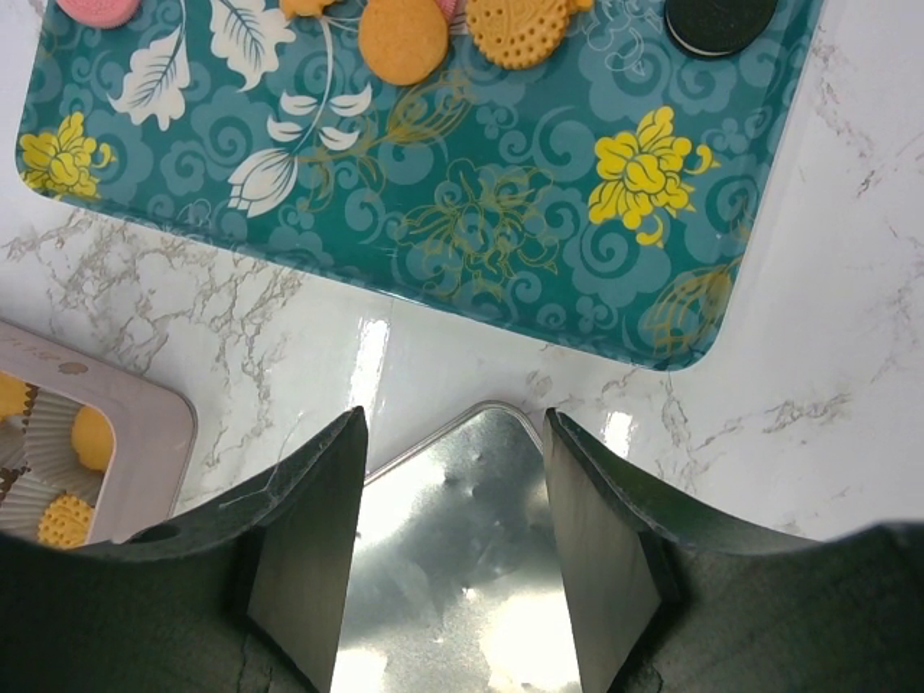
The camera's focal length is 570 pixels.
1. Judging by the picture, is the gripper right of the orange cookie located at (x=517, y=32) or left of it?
Left
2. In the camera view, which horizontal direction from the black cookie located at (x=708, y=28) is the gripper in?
Left
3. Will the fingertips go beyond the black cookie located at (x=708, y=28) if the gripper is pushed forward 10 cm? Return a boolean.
False
